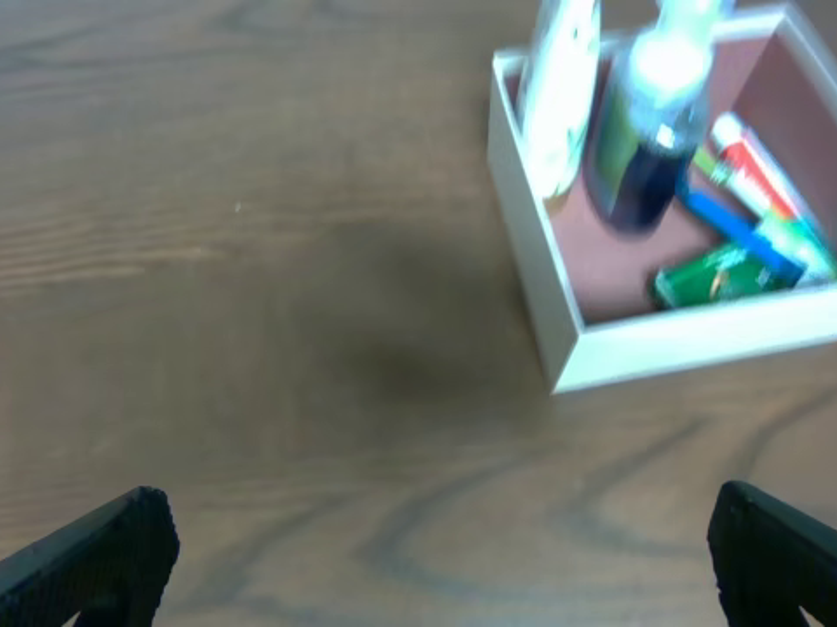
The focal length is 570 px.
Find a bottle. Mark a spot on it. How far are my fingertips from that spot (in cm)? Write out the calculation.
Where the fingertips would meet: at (422, 515), depth ≈ 9.5 cm
Bottle: at (651, 136), depth ≈ 30.6 cm
Ahead = object depth − fingertip depth = 30.6 − 9.5 = 21.1 cm
Right of the fingertips ≈ 12.2 cm
Down from the fingertips ≈ -13.0 cm
Distance = √(ahead² + right² + down²) = √(21.1² + 12.2² + (-13.0)²) = 27.6 cm
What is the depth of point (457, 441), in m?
0.34
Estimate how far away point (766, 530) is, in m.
0.08
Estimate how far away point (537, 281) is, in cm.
33.8
